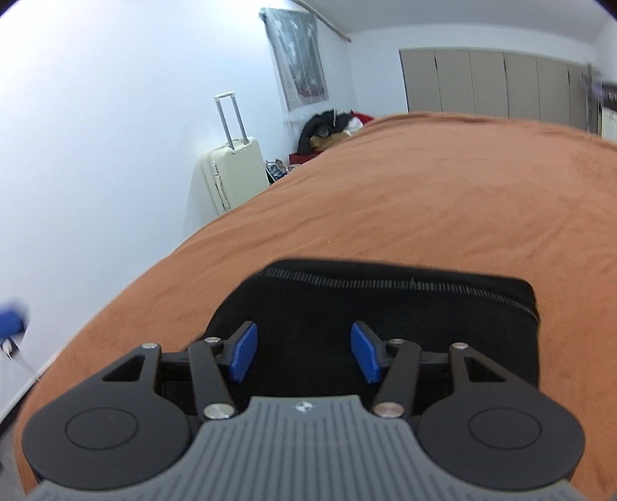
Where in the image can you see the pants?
(370, 320)

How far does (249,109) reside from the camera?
184.5 cm

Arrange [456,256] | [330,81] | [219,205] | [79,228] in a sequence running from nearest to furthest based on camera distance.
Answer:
[456,256]
[79,228]
[219,205]
[330,81]

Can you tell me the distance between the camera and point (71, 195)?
37.08 inches

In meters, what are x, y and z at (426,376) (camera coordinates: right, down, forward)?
(0.037, 0.037, 0.080)

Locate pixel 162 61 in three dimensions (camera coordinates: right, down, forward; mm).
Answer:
(-840, -1119, 1170)

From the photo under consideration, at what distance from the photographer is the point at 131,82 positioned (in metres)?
1.053

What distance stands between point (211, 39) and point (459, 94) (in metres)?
2.454

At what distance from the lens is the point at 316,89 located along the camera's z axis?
246.8 centimetres

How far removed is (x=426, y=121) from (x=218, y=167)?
116.3 cm

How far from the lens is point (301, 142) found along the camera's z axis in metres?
2.378

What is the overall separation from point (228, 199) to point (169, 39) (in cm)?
111.6

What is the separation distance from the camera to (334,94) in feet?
8.941

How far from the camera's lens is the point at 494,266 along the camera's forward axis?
0.301m

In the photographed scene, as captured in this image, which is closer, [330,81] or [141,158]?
[141,158]

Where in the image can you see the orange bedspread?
(444,193)

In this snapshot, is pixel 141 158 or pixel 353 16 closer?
pixel 141 158

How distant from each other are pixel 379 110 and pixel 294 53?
4.432 ft

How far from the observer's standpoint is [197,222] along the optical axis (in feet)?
5.445
